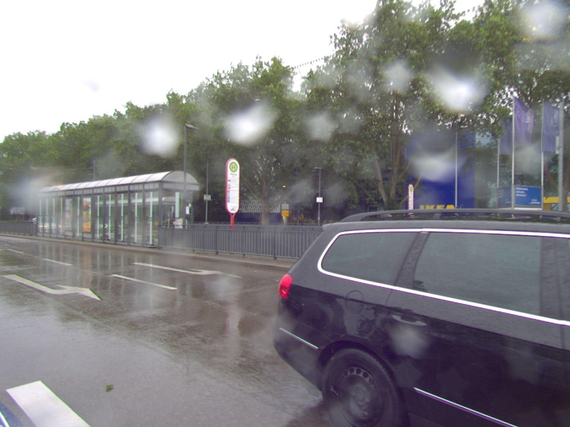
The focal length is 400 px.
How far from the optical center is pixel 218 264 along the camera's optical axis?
39.5ft

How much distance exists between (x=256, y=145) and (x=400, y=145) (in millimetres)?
17517

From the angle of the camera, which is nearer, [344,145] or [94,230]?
[94,230]

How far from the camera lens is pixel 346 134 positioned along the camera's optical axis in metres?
32.8

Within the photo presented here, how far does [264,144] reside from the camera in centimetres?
4013

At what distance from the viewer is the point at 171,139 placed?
41.2 meters

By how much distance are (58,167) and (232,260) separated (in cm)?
6486

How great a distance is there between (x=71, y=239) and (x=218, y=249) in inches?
543

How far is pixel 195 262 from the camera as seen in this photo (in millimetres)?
13043

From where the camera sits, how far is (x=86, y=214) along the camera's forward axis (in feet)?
71.8

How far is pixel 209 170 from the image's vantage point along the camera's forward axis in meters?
57.7

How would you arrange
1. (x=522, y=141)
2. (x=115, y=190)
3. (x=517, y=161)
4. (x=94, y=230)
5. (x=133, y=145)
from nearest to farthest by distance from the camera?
(x=115, y=190), (x=94, y=230), (x=522, y=141), (x=517, y=161), (x=133, y=145)

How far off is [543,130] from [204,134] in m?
33.9

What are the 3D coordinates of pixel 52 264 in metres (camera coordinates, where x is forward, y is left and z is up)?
(12.65, 6.88, -1.48)

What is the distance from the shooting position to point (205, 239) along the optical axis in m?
14.1

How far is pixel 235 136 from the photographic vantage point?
43.0 metres

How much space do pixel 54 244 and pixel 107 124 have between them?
44.3m

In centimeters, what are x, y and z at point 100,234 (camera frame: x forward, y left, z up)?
(2113, 918, -101)

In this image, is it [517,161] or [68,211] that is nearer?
[68,211]

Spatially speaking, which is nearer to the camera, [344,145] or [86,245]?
[86,245]

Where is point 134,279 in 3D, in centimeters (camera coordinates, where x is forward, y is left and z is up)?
(954, 341, -146)

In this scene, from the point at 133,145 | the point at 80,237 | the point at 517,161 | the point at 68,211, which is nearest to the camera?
the point at 80,237

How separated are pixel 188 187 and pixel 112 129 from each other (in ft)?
159
